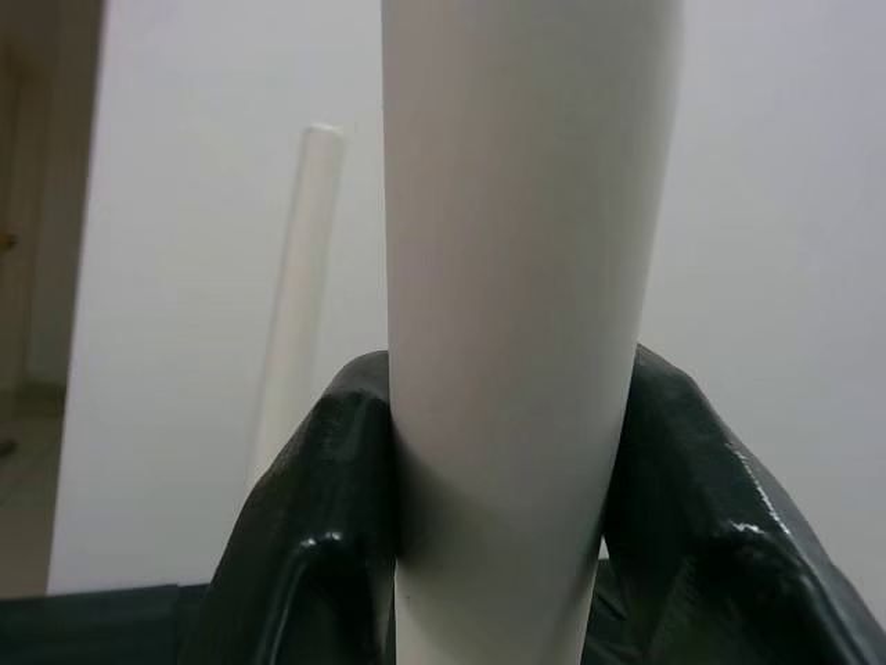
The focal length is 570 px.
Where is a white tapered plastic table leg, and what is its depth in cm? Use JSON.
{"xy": [530, 107], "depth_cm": 5.5}
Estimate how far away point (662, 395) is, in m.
0.070
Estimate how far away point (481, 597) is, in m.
0.074
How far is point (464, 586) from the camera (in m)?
0.074
